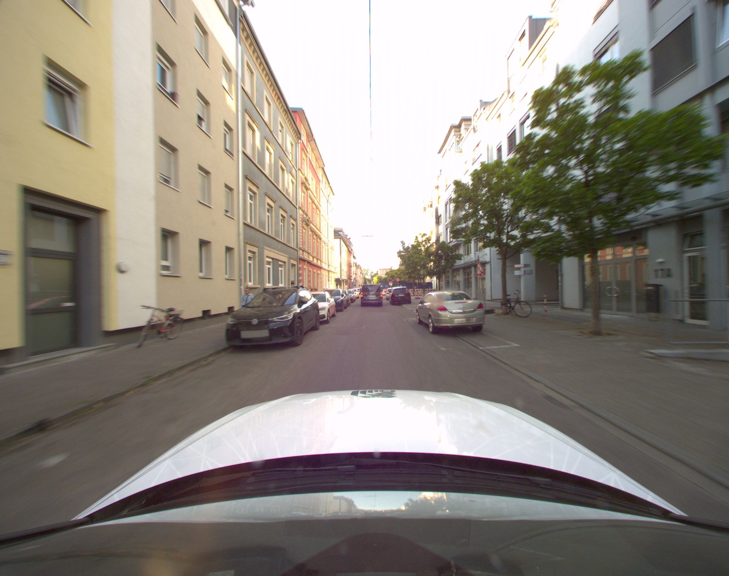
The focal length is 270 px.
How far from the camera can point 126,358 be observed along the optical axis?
5940mm

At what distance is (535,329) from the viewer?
28.3ft

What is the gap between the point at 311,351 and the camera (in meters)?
6.76

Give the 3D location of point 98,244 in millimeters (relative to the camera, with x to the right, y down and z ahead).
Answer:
(-6416, -982, 6449)

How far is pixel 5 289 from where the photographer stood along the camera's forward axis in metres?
4.72

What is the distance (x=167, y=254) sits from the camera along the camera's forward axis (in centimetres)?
894

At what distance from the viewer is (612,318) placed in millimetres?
10630

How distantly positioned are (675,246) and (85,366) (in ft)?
54.5

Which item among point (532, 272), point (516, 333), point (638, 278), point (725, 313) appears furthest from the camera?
point (532, 272)

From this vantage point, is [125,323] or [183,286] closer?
[125,323]

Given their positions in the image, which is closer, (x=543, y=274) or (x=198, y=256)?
(x=198, y=256)

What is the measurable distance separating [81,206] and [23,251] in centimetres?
167

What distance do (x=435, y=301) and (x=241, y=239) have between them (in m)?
10.1

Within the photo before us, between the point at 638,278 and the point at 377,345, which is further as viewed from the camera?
the point at 638,278

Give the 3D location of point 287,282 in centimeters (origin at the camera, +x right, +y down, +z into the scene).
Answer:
(-626, -31, 2091)

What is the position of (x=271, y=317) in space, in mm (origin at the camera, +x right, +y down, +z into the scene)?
(-2477, 783, 6872)

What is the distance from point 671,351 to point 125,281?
12.4 metres

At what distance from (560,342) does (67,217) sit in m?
11.8

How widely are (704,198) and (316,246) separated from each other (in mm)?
29533

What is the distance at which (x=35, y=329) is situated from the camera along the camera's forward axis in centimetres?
522

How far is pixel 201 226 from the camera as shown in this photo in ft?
33.2

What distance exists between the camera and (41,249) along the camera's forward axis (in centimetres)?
561

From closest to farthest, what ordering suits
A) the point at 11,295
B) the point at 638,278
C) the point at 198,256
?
the point at 11,295 → the point at 198,256 → the point at 638,278
